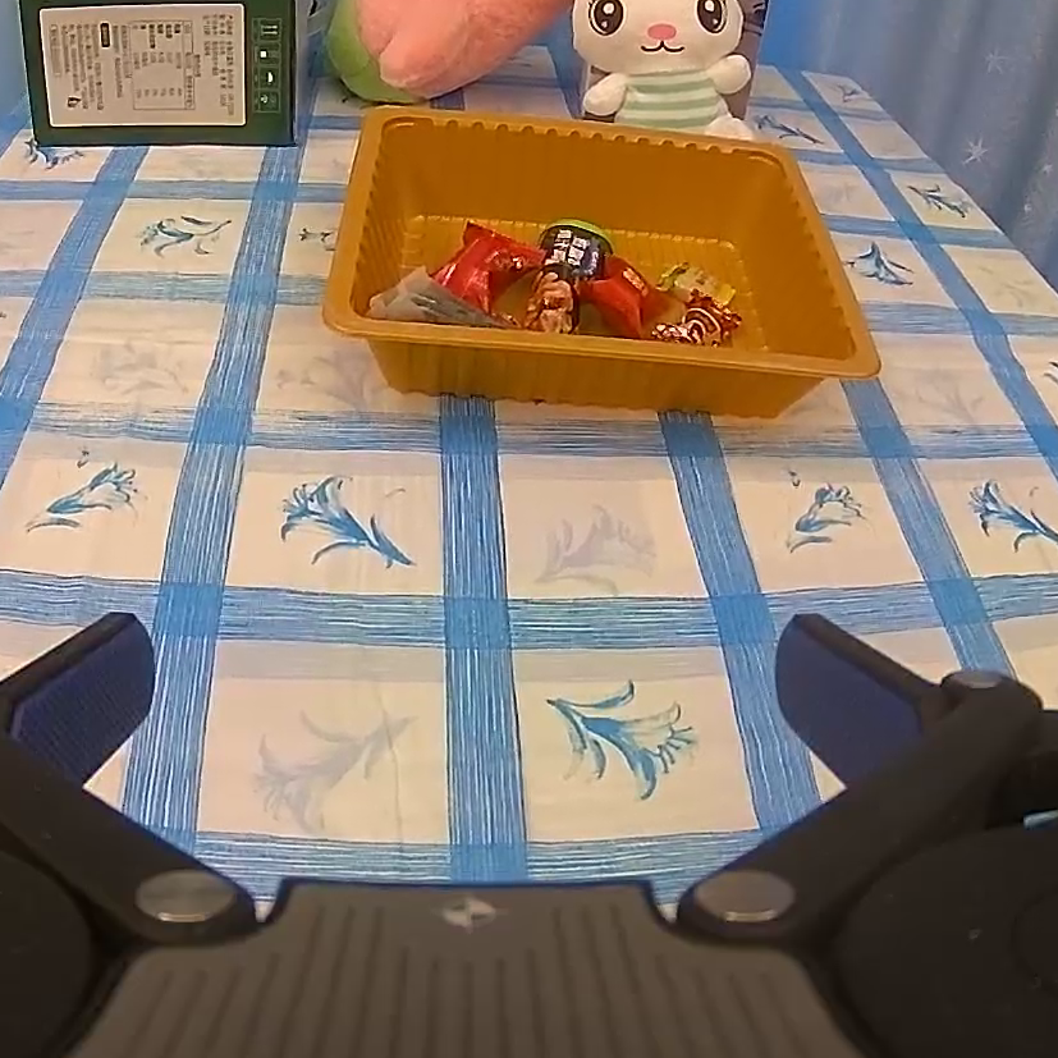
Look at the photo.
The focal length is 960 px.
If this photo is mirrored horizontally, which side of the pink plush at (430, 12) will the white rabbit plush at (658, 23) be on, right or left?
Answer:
left
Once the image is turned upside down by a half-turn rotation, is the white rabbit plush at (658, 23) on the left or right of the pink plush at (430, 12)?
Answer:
left
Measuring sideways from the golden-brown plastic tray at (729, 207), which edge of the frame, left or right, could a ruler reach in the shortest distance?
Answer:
right
